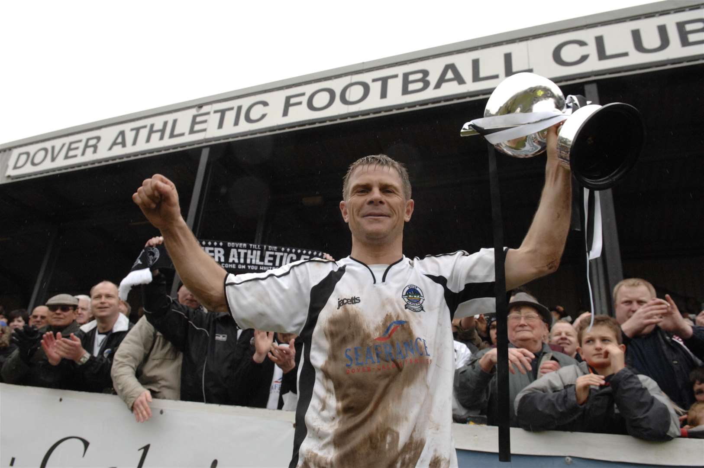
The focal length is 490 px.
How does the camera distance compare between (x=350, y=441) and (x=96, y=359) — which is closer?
(x=350, y=441)

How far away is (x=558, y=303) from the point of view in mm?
12320

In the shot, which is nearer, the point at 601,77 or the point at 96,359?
the point at 96,359

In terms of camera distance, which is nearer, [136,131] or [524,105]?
[524,105]

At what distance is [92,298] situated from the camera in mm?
4395

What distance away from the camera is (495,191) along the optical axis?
1.71 metres

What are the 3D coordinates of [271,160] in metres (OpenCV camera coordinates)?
(-1.40, -1.28, 8.40)

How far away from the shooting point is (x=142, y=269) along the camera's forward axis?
3.49 meters

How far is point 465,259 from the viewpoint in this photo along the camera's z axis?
1724mm

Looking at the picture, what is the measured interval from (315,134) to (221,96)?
1560 mm

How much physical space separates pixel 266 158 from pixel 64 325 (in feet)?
14.3

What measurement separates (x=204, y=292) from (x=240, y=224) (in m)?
9.93

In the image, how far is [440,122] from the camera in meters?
6.89

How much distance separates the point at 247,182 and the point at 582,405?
24.7 ft

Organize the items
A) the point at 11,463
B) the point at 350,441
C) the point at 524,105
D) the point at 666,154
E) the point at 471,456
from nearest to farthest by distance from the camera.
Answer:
the point at 350,441
the point at 524,105
the point at 471,456
the point at 11,463
the point at 666,154

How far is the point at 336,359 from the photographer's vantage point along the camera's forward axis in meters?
1.51

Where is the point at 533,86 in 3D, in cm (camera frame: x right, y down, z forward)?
(65, -52, 173)

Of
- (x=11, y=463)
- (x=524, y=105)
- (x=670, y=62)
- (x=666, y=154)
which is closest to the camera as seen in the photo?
(x=524, y=105)

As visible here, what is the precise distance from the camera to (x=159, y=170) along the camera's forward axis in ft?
29.4

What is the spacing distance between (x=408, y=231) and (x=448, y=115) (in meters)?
4.75

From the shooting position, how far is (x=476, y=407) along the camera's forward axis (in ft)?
9.53

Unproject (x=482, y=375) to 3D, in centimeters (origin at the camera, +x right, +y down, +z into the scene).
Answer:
(75, 81, 277)

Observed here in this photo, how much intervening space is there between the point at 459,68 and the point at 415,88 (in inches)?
22.2
